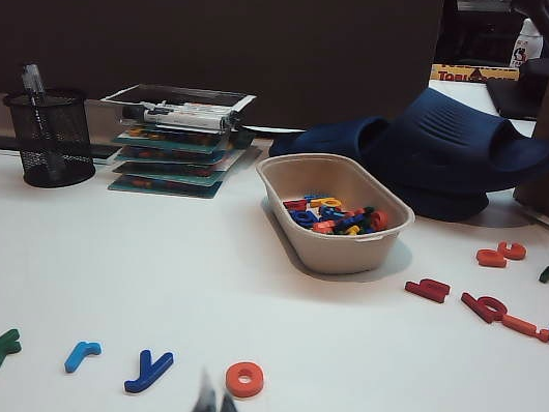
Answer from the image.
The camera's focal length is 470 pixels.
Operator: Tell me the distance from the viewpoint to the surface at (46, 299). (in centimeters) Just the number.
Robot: 37.3
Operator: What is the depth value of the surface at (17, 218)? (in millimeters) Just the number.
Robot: 491
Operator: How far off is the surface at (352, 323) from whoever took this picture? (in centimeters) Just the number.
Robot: 36.0
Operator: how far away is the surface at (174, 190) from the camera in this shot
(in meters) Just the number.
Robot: 0.565
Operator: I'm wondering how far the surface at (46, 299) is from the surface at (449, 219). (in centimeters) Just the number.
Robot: 40.2
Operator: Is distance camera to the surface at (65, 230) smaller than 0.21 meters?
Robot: no
